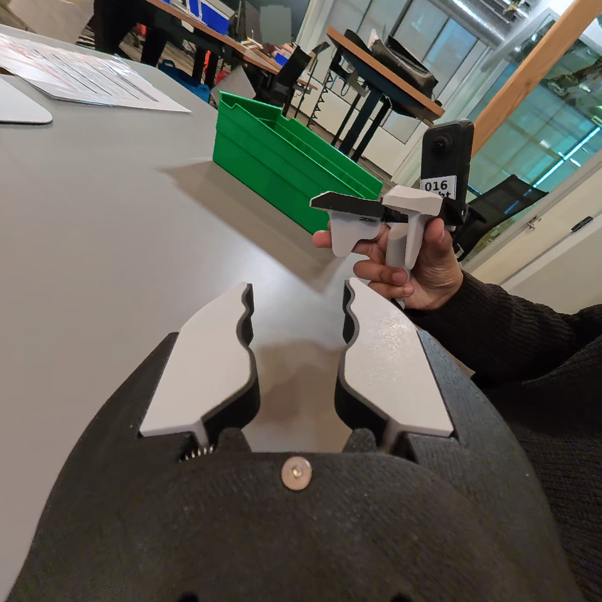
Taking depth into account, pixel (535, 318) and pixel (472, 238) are 1859 millimetres apart.
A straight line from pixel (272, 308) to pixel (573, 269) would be 3230 millimetres long.
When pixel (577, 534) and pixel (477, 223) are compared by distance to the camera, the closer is pixel (577, 534).
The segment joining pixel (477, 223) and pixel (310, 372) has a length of 2053 millimetres.
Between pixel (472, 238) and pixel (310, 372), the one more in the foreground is pixel (310, 372).
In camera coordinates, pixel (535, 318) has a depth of 311 millimetres.
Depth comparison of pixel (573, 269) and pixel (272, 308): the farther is pixel (573, 269).
